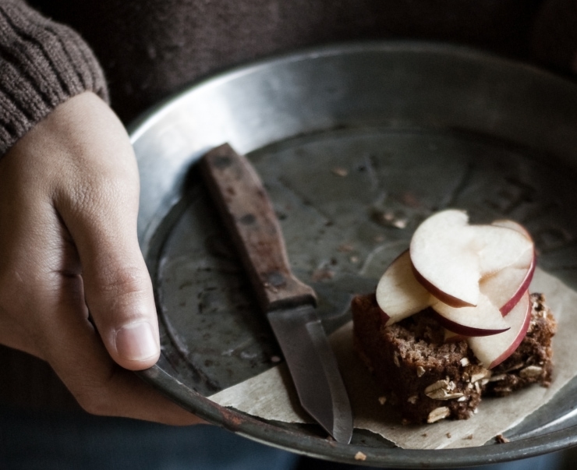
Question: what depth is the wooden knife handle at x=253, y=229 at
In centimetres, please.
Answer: ~44.5cm

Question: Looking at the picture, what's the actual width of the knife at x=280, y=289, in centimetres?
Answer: ~2.0cm

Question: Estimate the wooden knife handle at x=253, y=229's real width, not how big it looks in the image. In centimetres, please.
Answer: ~2.2cm

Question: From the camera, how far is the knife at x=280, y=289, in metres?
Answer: ~0.413m

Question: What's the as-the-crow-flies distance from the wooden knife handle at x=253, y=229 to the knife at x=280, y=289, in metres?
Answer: ~0.043m

